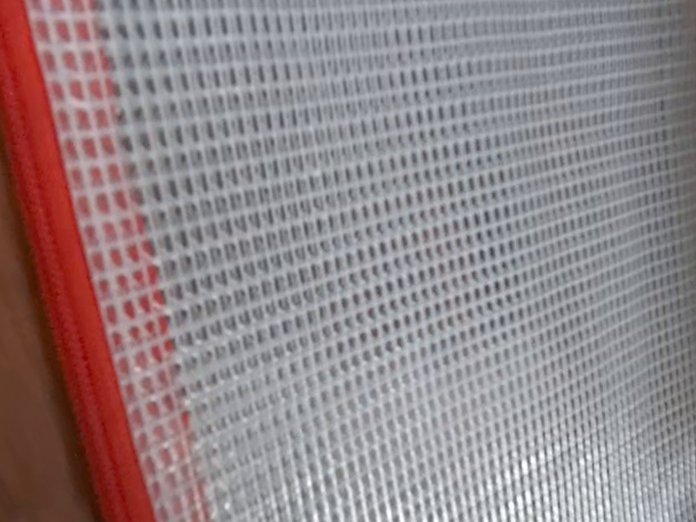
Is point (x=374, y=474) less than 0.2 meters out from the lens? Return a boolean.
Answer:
True
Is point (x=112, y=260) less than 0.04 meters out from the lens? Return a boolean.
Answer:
False
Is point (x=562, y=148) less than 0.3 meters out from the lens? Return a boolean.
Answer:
True
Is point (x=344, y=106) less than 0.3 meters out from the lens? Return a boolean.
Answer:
True
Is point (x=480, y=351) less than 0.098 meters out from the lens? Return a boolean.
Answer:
False
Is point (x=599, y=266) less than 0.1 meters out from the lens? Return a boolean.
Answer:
False
